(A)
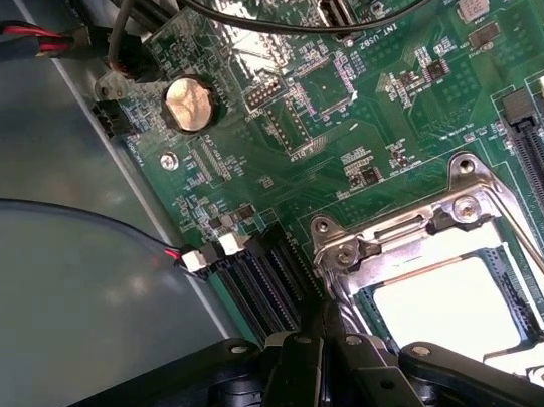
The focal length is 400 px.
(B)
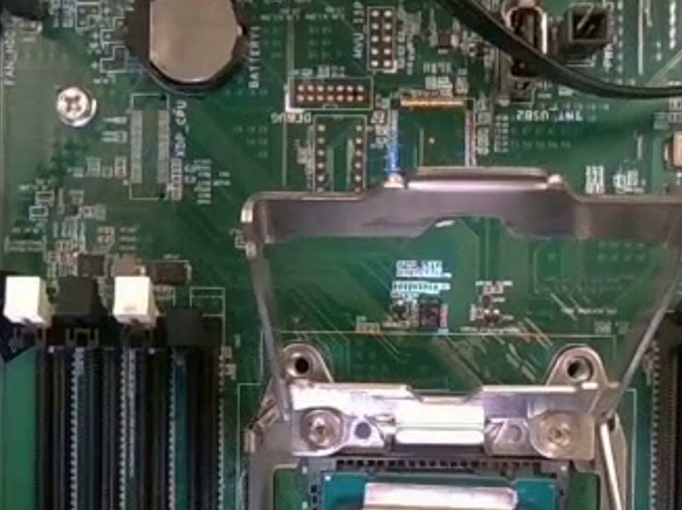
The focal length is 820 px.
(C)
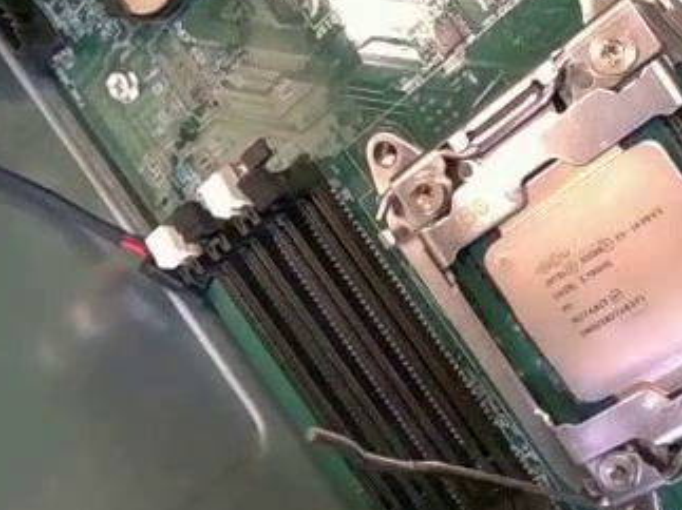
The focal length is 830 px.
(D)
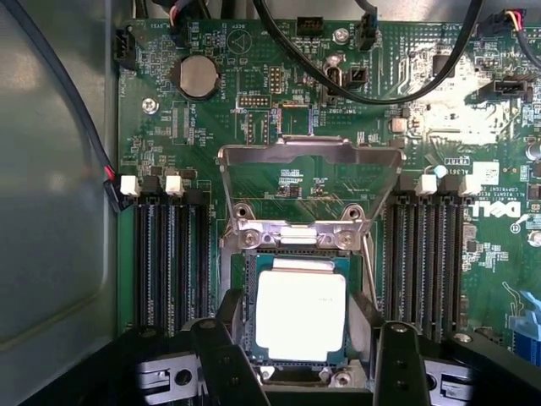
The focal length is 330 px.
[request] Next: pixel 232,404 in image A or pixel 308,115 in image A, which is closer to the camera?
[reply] pixel 232,404 in image A
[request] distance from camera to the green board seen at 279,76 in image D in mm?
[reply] 166 millimetres
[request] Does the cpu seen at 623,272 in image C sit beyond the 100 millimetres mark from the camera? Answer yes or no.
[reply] yes
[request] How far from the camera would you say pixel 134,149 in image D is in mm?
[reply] 167 millimetres
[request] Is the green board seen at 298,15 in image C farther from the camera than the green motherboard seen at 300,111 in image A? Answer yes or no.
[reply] yes
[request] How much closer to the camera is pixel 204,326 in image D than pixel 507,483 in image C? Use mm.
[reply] 76 millimetres
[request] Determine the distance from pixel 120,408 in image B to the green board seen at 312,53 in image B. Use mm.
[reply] 82 millimetres
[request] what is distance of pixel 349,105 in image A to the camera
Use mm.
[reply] 137 millimetres
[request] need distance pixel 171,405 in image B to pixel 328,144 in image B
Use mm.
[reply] 62 millimetres
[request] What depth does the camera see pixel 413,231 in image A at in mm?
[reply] 137 millimetres
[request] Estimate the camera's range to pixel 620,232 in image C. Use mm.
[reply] 151 millimetres
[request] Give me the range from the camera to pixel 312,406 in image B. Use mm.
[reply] 160 millimetres
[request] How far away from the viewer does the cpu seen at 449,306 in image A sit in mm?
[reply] 139 millimetres
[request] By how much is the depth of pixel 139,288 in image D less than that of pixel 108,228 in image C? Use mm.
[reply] 36 millimetres
